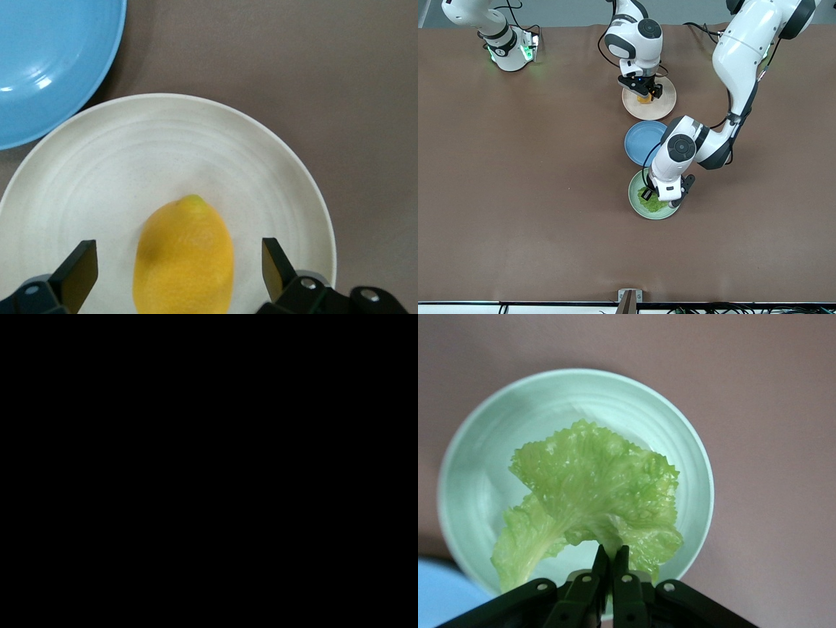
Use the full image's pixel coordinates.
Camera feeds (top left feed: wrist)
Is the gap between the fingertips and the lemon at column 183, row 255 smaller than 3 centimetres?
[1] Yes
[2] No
1
